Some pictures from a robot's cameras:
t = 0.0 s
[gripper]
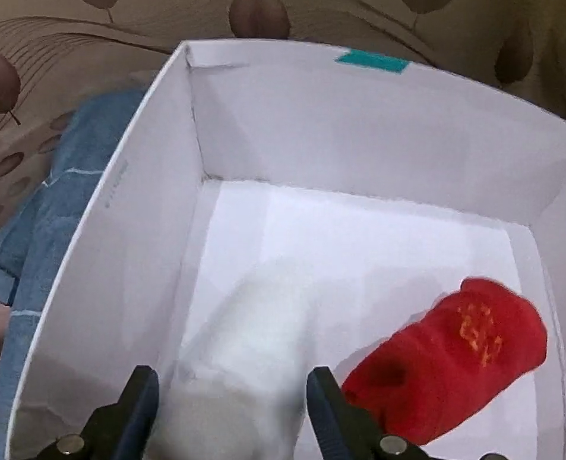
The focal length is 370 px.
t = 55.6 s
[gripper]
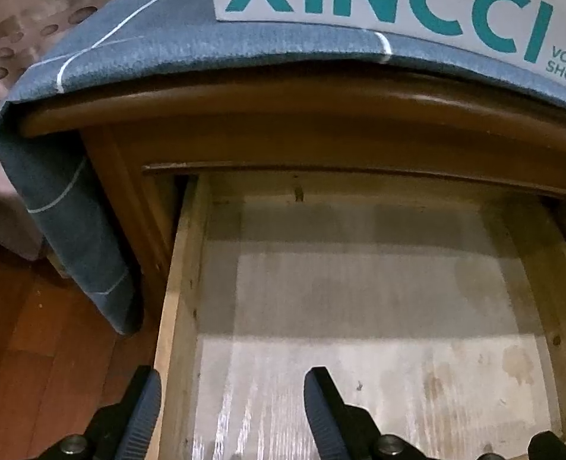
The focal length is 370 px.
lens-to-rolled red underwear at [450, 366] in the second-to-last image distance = 15.1 centimeters
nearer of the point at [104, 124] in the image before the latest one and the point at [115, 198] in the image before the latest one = The point at [115, 198] in the image before the latest one
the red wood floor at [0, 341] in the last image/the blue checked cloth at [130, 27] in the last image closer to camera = The blue checked cloth
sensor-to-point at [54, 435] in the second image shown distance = 43.0 centimeters
